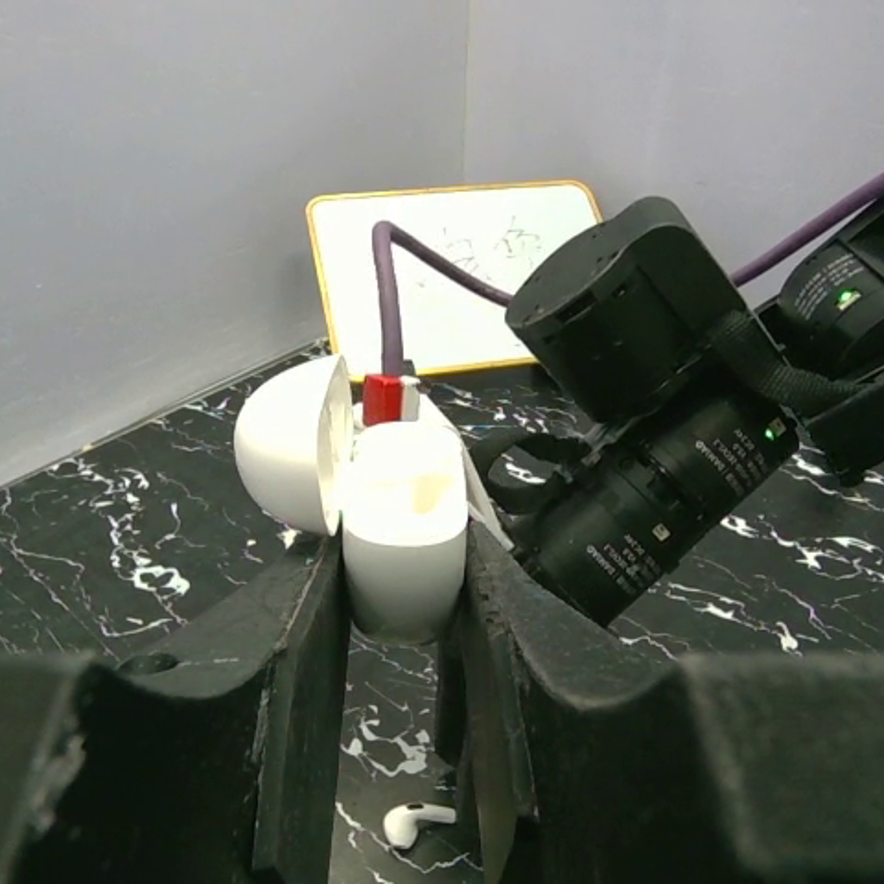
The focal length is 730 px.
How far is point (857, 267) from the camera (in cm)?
24.8
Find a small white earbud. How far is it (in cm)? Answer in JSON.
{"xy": [404, 820], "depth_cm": 32.2}
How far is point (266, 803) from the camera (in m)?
0.066
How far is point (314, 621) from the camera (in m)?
0.095
